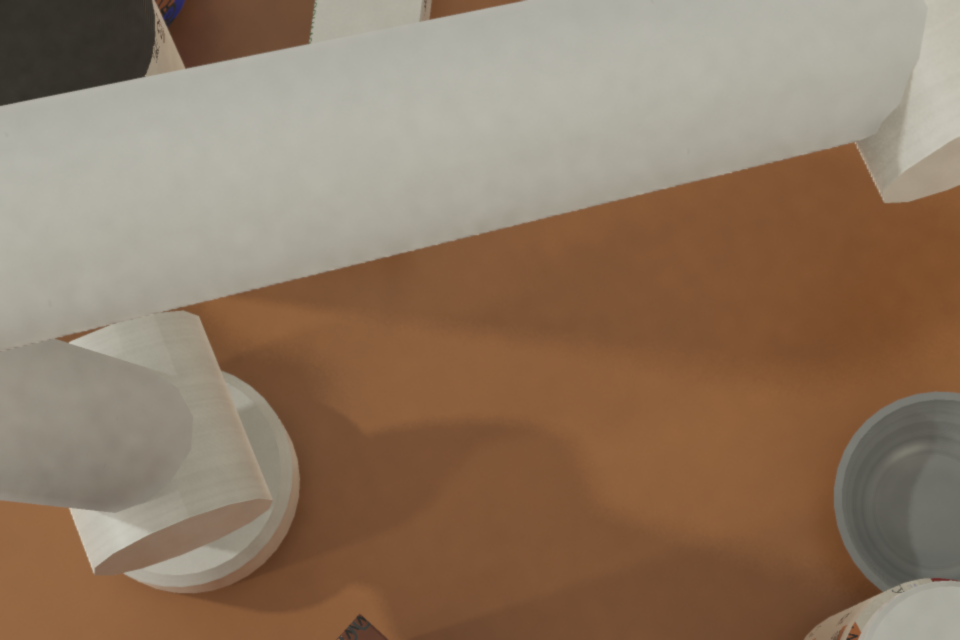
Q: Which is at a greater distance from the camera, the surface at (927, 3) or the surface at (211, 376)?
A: The surface at (211, 376)
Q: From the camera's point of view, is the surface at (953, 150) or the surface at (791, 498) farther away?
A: The surface at (791, 498)
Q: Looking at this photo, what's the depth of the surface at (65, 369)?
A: 21.7 inches
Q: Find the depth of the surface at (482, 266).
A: 30.9 inches
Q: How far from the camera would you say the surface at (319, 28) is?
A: 30.3 inches
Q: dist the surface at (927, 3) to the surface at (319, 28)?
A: 14.0 inches
